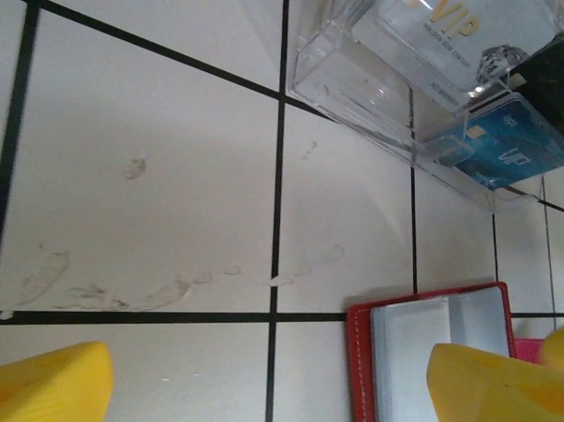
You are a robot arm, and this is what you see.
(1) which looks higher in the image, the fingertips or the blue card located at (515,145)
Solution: the blue card located at (515,145)
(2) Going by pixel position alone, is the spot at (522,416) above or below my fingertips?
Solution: below
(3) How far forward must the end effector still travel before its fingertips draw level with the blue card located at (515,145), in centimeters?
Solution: 15.1
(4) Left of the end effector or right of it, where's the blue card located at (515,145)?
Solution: right
